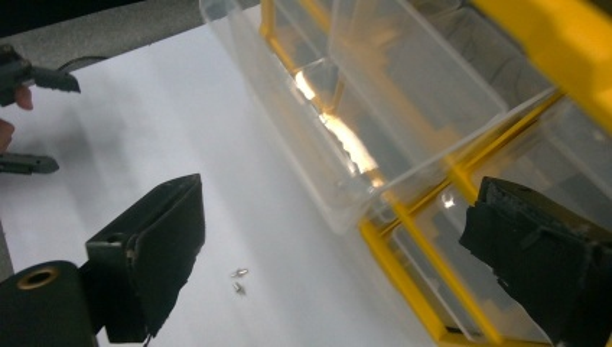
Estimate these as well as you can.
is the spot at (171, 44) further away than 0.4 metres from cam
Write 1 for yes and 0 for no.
1
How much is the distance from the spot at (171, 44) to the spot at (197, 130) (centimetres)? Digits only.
16.9
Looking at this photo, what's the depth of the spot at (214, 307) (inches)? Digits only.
13.8
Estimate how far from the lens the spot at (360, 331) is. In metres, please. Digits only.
0.349
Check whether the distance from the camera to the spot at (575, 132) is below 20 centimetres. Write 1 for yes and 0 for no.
1
